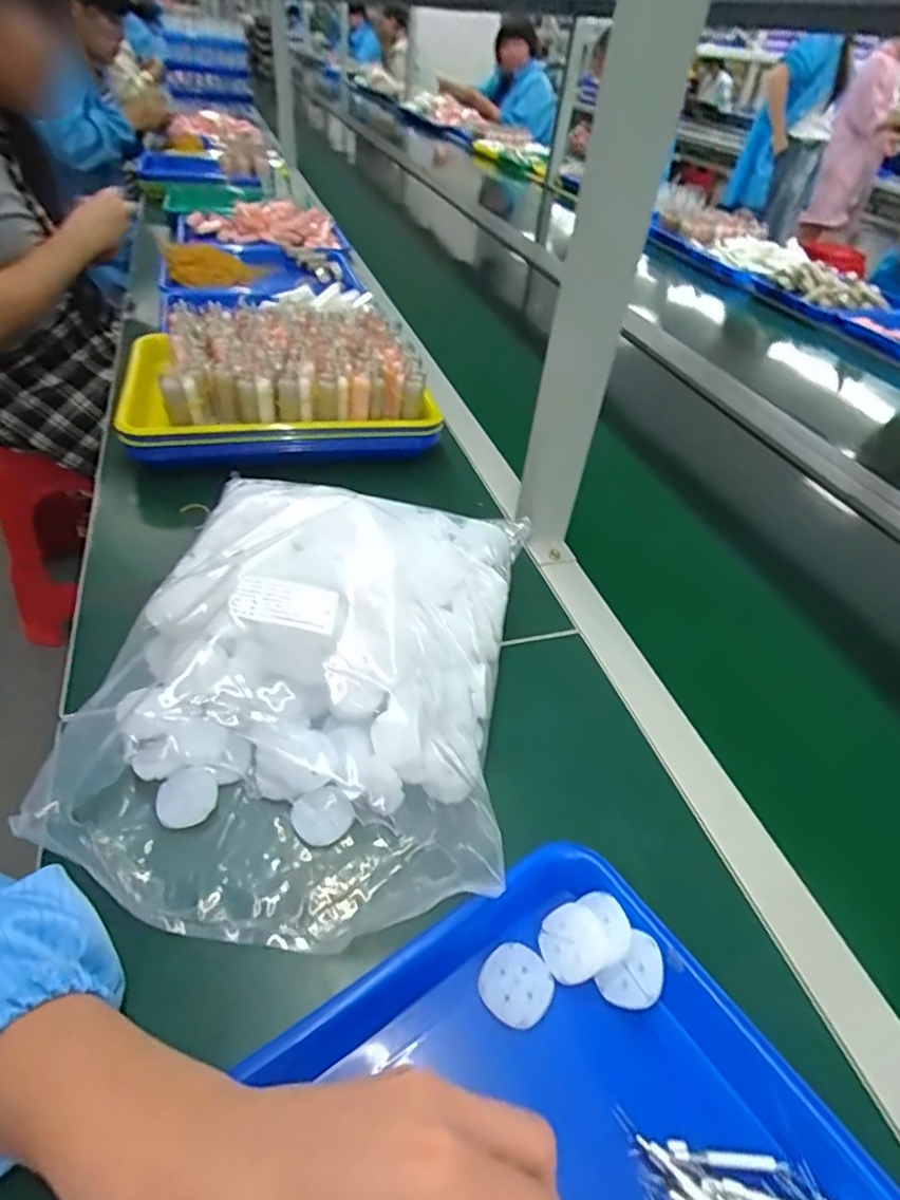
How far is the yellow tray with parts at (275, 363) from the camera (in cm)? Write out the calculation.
Endpoints: (124, 380), (423, 368)
Actual size ≈ 35.9 cm
Size in pixels = sqrt((423 - 124)^2 + (380 - 368)^2) = 299 px
Focal length ≈ 630 px
Depth = focal length * actual size / size in pixels = 630 * 35.9 / 299 = 75.6 cm
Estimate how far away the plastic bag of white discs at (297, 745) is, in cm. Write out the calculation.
Endpoints: (9, 828), (501, 831)
Actual size ≈ 33.4 cm
Size in pixels = sqrt((501 - 9)^2 + (831 - 828)^2) = 492 px
Depth = focal length * actual size / size in pixels = 630 * 33.4 / 492 = 42.8 cm
